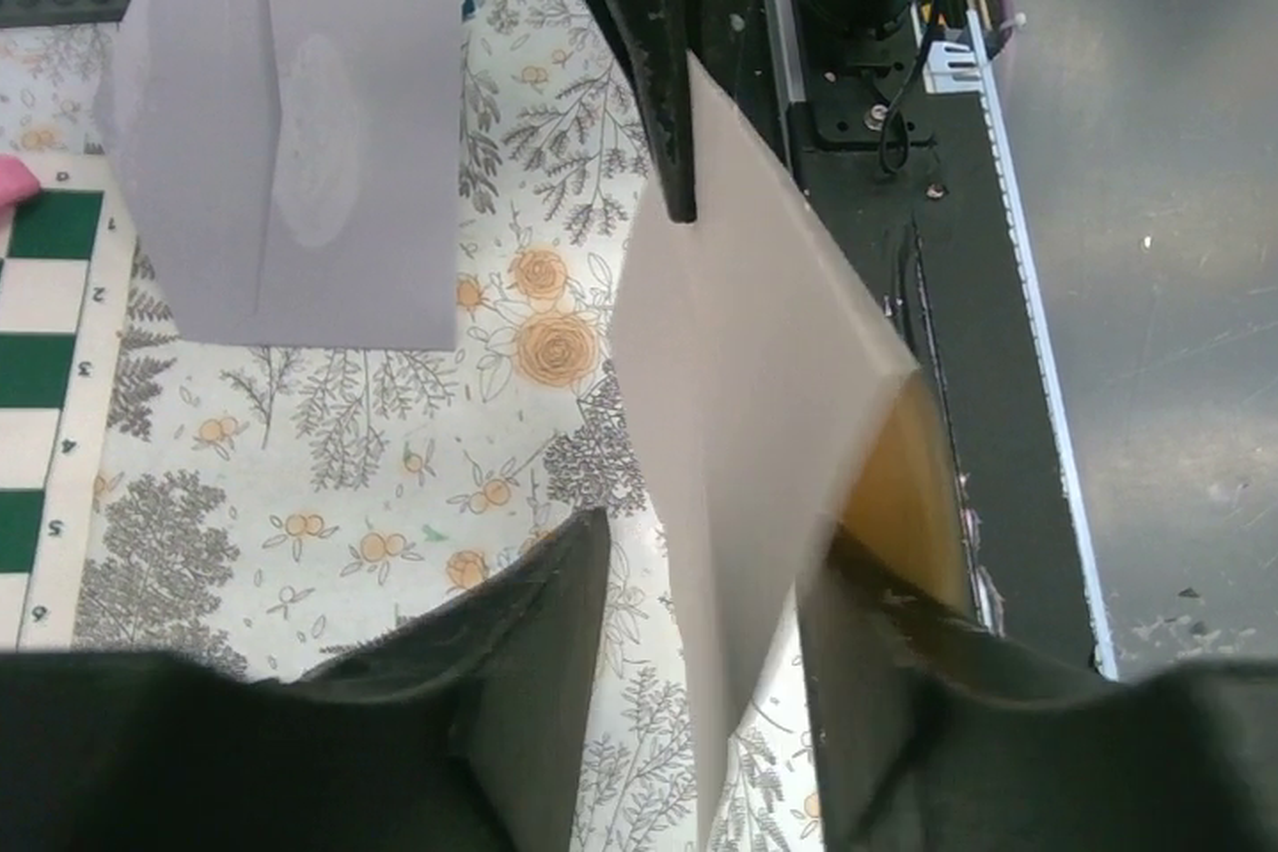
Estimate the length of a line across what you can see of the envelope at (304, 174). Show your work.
Physical size ≈ 15.5 cm
Edge pixels: (118, 174), (455, 174)
Size in pixels = 455 - 118 = 337 px
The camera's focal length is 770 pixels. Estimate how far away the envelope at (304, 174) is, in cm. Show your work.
Distance = focal length × physical size / size in pixels = 770 × 15.5 / 337 = 35.4 cm
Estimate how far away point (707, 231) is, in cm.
15.2
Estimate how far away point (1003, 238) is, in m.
0.43
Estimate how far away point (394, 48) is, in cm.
36.9
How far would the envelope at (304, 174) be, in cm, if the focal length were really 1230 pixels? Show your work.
Distance = focal length × physical size / size in pixels = 1230 × 15.5 / 337 = 56.6 cm
